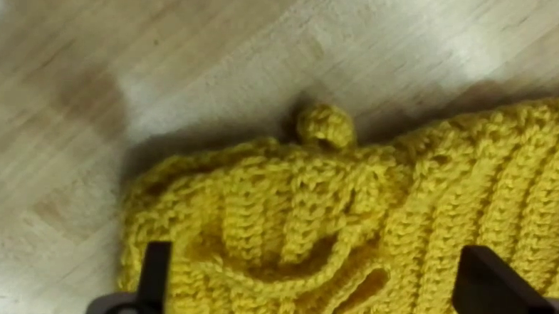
**What's the small knitted knob at (326,131)'s width?**
22 mm or so.

**The small knitted knob at (326,131) and the yellow cloth at (320,227): distance?**
approx 42 mm

**Depth estimate for the small knitted knob at (326,131), please.**
Close to 197 mm.

